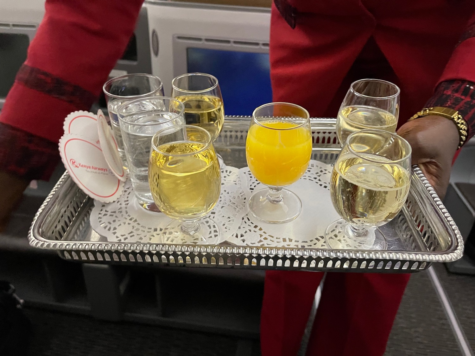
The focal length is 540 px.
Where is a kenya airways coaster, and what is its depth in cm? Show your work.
Pixel: (110, 147)
Endpoints: (98, 111), (122, 181)
Size in pixels = √((122 - 98)² + (181 - 111)²) = 74 px
Actual size ≈ 7.3 cm
Distance from the camera = focal length × actual size / size in pixels = 540 × 7.3 / 74 = 53.3 cm
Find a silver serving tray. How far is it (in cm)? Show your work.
Pixel: (401, 256)
Endpoints: (32, 226), (457, 229)
Size in pixels = √((457 - 32)² + (229 - 226)²) = 425 px
Actual size ≈ 37.5 cm
Distance from the camera = focal length × actual size / size in pixels = 540 × 37.5 / 425 = 47.6 cm
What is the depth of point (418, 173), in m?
0.536
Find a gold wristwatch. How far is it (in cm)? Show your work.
Pixel: (448, 115)
Endpoints: (422, 109), (467, 129)
Size in pixels = √((467 - 422)² + (129 - 109)²) = 49 px
Actual size ≈ 4.7 cm
Distance from the camera = focal length × actual size / size in pixels = 540 × 4.7 / 49 = 51.8 cm
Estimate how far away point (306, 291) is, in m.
0.600
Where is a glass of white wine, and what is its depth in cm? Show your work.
Pixel: (368, 188)
Endpoints: (350, 248), (385, 131)
Size in pixels = √((385 - 350)² + (248 - 131)²) = 122 px
Actual size ≈ 10.8 cm
Distance from the camera = focal length × actual size / size in pixels = 540 × 10.8 / 122 = 47.8 cm
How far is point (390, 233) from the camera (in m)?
0.519
